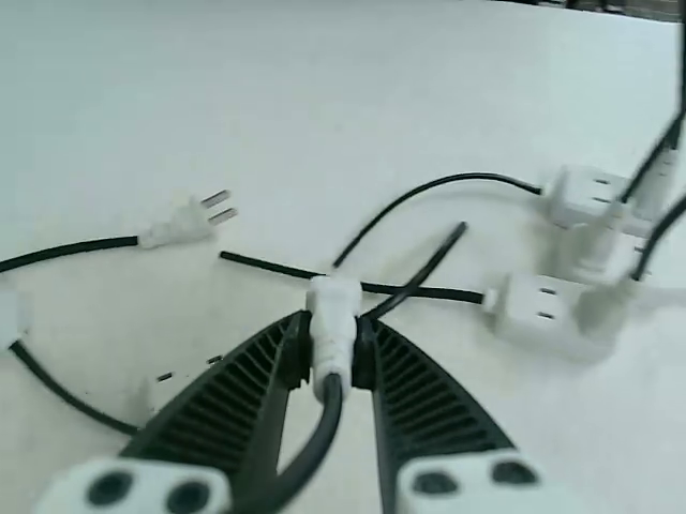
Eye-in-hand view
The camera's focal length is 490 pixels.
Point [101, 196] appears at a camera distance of 27.8 centimetres.
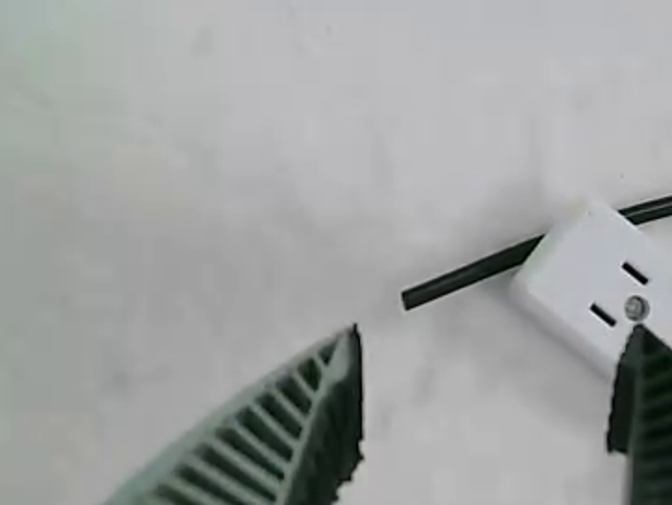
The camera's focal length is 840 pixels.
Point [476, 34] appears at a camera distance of 19.9 centimetres.
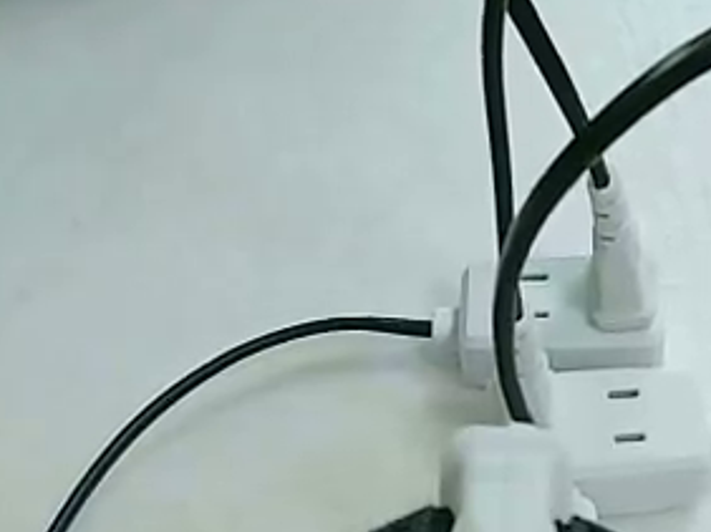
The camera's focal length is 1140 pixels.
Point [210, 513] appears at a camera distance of 26.6 centimetres.
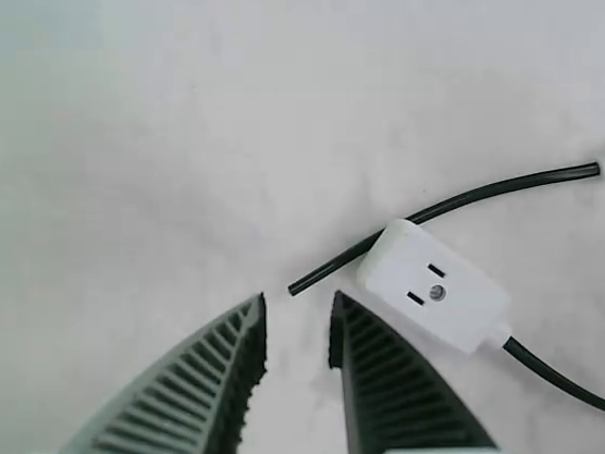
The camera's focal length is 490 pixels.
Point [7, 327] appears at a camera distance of 17.7 centimetres.
